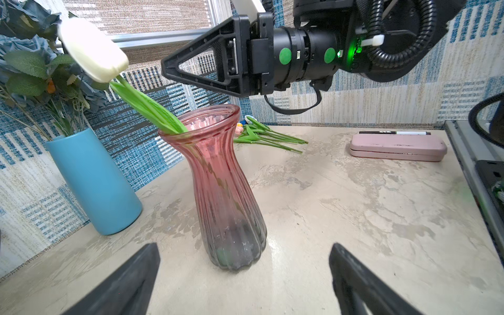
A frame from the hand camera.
Of the vase and the pink case, the camera is closer to the vase.
The Euclidean distance from the vase seen at x=226, y=190 to the pink case seen at x=398, y=147 measures 40.4 cm.
Measured across, the pink case comes to 6.0 cm.
